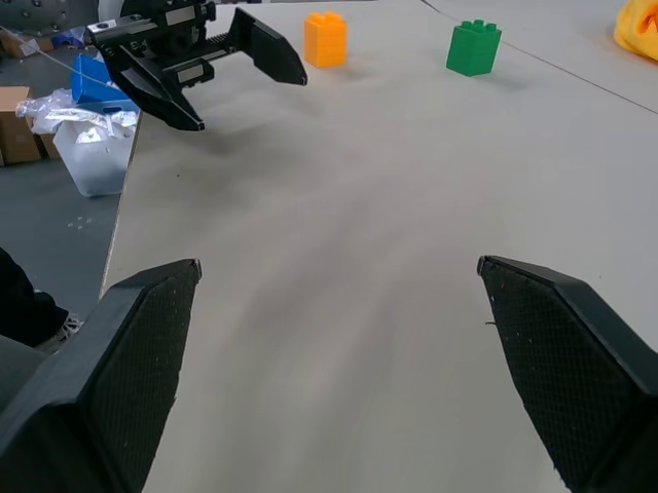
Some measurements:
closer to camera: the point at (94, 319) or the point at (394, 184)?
the point at (94, 319)
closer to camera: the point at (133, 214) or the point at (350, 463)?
the point at (350, 463)
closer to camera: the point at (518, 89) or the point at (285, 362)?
the point at (285, 362)
